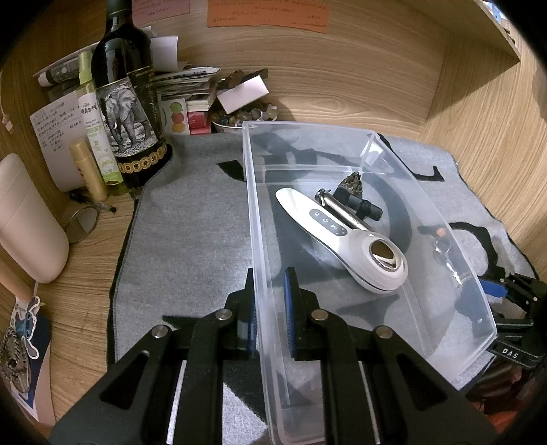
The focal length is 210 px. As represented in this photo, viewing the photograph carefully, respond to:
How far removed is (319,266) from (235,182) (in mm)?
141

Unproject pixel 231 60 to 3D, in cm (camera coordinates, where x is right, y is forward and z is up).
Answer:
(-7.2, 27.9, 27.7)

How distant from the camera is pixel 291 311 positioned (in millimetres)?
84

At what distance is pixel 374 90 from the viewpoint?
13.70 inches

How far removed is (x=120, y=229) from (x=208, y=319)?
0.691ft

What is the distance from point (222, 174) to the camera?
0.256 meters

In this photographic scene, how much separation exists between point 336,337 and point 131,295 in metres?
0.173

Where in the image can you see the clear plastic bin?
(369,143)

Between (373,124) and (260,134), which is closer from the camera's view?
(260,134)

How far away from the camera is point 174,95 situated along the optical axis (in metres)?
0.214

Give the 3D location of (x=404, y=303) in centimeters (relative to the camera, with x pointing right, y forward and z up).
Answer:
(12.3, 16.0, -7.8)

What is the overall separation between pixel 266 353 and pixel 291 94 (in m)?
0.402

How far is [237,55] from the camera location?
27.4cm

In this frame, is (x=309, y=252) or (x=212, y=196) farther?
(x=212, y=196)

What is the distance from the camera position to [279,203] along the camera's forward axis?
230mm

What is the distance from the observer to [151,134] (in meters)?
0.187

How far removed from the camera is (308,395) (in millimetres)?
110

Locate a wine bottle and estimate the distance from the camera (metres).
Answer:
(129, 102), 0.144 metres

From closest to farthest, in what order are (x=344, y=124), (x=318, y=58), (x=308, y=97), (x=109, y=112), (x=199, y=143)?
(x=109, y=112), (x=199, y=143), (x=318, y=58), (x=308, y=97), (x=344, y=124)
